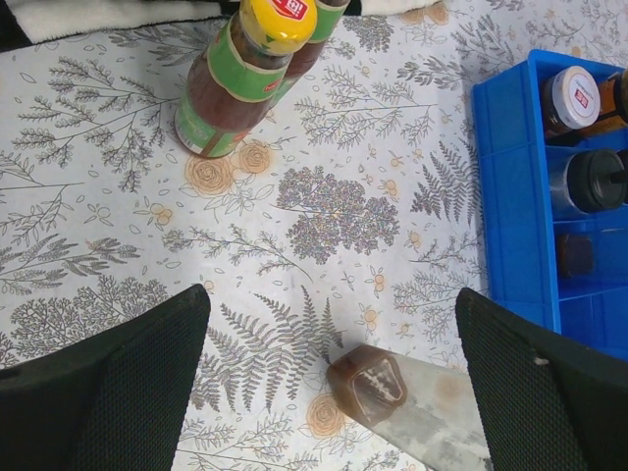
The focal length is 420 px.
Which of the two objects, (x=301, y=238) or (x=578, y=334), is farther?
(x=578, y=334)

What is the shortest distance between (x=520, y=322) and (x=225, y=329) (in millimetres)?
279

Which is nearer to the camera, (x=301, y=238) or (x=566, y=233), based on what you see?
(x=301, y=238)

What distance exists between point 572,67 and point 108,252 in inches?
17.81

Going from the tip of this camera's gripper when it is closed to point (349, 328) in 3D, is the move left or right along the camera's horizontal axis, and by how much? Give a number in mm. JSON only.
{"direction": "right", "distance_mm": 27}

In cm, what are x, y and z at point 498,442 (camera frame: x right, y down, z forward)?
(4.9, 5.5, 10.8)

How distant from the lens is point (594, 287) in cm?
47.3

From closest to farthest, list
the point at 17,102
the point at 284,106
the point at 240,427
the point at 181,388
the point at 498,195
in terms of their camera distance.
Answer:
the point at 181,388
the point at 17,102
the point at 240,427
the point at 284,106
the point at 498,195

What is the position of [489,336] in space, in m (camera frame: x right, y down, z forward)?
(0.049, 0.028, 0.115)

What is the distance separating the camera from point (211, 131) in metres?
0.279

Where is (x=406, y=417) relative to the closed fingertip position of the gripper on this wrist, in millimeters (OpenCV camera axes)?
(59, 108, 143)

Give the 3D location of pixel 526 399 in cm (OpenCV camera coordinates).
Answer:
(4.9, 3.8, 9.3)

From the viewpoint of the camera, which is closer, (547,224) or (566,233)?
(547,224)

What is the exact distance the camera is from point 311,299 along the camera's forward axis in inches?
15.03

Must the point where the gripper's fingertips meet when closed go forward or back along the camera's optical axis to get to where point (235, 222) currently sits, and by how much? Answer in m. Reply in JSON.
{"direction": "forward", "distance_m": 0.211}

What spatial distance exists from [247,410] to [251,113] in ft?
0.787

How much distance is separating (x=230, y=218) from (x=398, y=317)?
0.192 metres

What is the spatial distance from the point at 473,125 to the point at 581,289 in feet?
0.739

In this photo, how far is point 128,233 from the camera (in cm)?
32.6

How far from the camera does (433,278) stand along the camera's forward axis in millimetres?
438

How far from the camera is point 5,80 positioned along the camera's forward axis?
11.89 inches

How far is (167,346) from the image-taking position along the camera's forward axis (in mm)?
113

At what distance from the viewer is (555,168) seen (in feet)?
1.351

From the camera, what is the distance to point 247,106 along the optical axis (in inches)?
9.58

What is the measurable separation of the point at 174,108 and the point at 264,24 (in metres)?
0.191

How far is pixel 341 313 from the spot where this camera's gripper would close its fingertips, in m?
0.250

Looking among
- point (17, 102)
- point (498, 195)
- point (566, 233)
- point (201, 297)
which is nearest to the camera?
point (201, 297)
